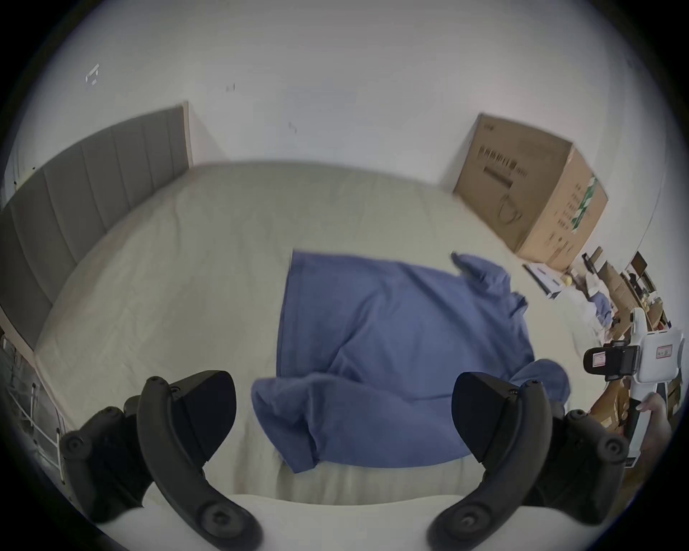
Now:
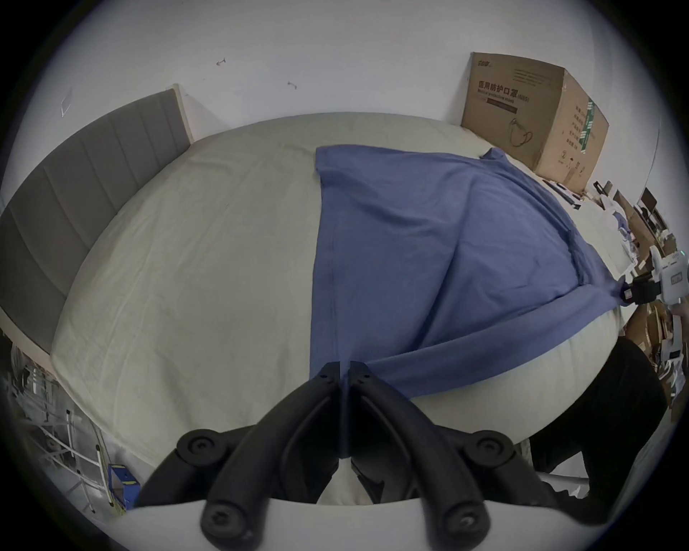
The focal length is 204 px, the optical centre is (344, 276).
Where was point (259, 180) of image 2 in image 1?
[219, 264]
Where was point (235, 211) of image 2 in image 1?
[191, 301]
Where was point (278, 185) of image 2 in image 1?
[232, 279]
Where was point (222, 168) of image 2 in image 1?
[197, 228]
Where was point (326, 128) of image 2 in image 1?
[308, 192]
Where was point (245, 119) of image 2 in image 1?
[244, 155]
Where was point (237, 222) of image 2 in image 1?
[190, 315]
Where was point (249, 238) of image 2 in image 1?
[195, 339]
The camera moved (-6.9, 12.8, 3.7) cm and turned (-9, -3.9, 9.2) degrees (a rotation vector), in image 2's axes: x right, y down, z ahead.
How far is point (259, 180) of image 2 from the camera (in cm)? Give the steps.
In image 1: (219, 264)
Lens distortion: too large to triangulate
Depth by eye ≈ 31.3 cm
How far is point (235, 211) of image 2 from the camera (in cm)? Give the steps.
In image 1: (191, 301)
Lens distortion: too large to triangulate
Depth by eye ≈ 25.8 cm
